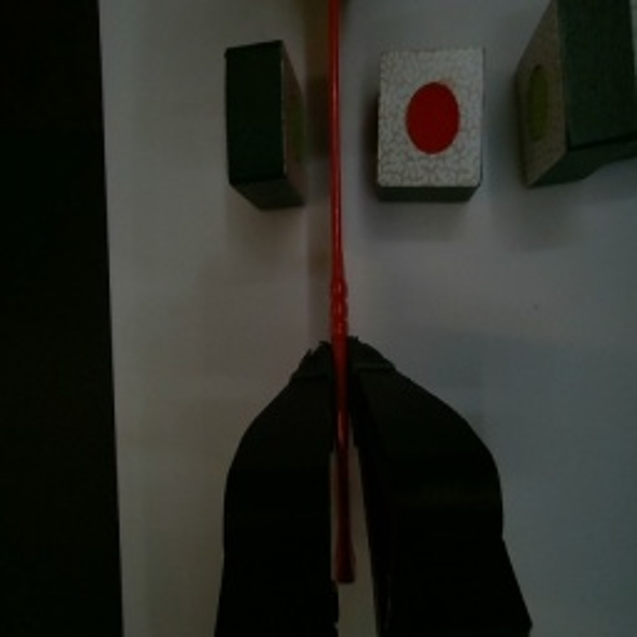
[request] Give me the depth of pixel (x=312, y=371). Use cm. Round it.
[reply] 11
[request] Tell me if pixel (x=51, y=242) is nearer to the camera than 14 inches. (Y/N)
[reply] Y
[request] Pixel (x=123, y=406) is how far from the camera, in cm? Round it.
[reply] 17
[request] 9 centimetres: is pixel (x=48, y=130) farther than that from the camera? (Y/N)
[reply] Y
